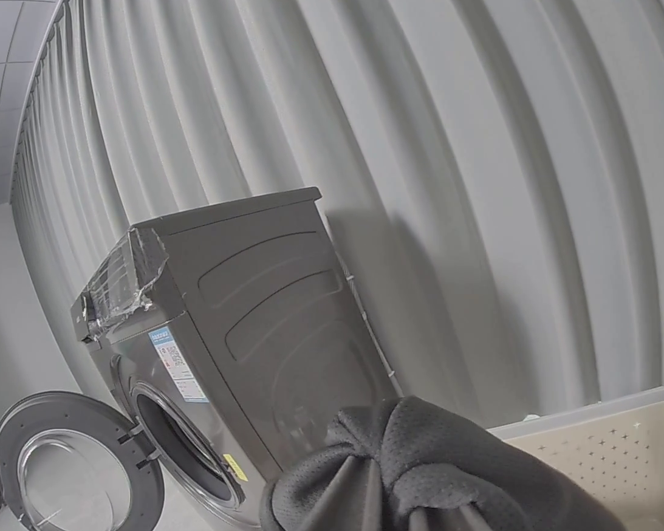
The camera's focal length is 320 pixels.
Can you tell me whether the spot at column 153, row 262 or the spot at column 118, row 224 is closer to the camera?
The spot at column 153, row 262 is closest.

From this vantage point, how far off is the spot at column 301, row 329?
Roughly 53.9 cm.

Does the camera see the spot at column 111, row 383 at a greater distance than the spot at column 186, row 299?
Yes.

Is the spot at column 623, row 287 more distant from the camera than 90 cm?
No.

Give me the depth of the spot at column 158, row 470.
Approximately 67.8 cm.

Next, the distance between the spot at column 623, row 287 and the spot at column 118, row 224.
About 190.0 cm, straight-line.

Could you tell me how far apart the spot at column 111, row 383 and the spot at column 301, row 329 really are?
Looks like 53.8 cm.

